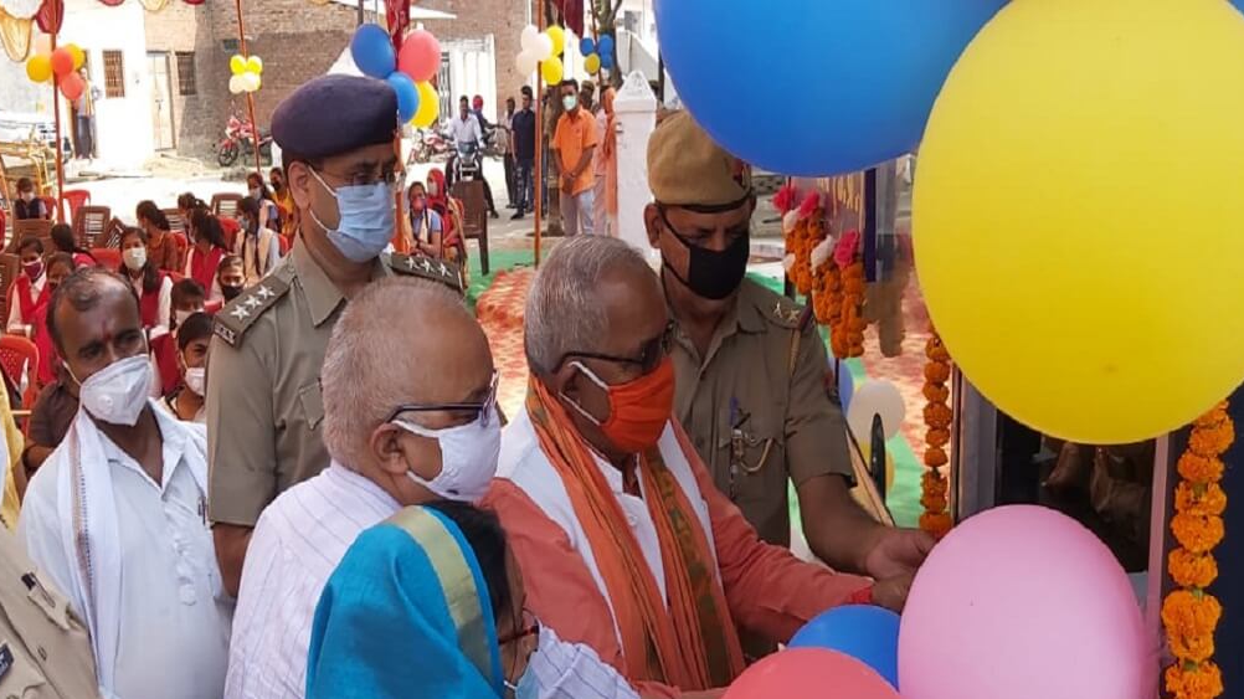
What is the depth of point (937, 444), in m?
2.428
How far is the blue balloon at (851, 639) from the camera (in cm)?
174.9
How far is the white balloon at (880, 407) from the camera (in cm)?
560.9
